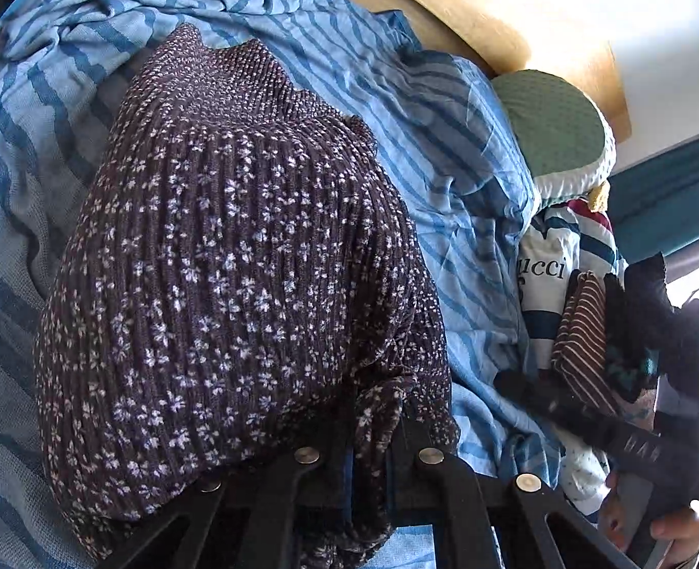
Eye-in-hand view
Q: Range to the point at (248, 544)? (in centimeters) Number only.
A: 4.9
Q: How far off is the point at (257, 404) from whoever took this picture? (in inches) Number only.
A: 3.7
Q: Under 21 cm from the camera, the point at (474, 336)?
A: no
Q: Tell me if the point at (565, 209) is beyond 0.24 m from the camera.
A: yes
